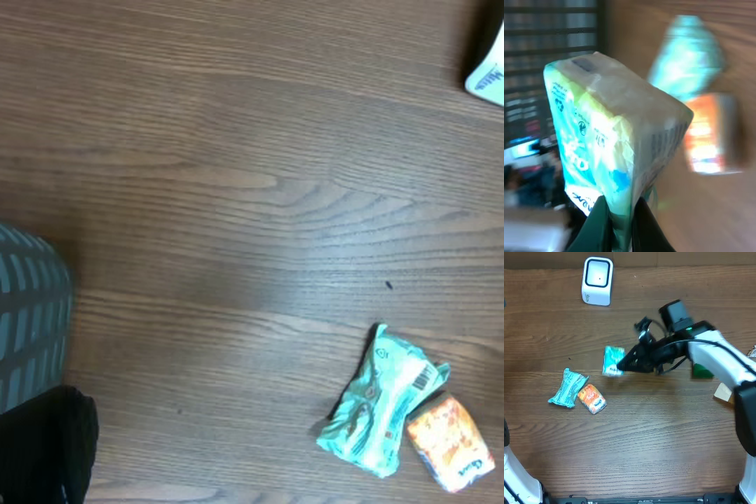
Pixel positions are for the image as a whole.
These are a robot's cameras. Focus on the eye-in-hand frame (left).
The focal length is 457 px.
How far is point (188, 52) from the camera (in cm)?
40.2
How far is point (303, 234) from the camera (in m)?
0.414
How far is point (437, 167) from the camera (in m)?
0.432
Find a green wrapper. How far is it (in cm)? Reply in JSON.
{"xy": [383, 407], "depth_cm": 39.1}
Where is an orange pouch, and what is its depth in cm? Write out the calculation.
Pixel: (452, 444)
Opposite edges: (423, 460), (476, 425)
Span in pixels = √((476 − 423)² + (460 − 425)²) = 64 px
True span ≈ 5.6 cm
Distance from the camera = focal length × true span / span in pixels = 457 × 5.6 / 64 = 40.0 cm
